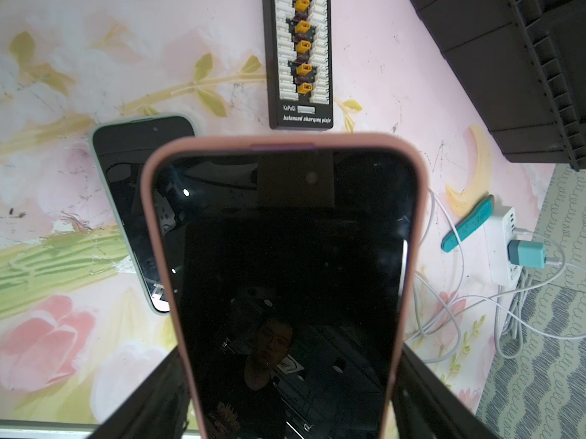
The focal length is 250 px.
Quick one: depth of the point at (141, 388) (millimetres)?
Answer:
Approximately 72 millimetres.
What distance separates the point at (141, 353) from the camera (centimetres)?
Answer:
Approximately 21.7 centimetres.
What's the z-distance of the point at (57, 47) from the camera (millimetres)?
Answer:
Approximately 167 millimetres.
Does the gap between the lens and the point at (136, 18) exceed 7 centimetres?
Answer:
Yes.
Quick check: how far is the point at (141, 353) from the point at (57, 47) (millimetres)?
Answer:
Approximately 230 millimetres.
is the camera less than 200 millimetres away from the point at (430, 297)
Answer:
No.
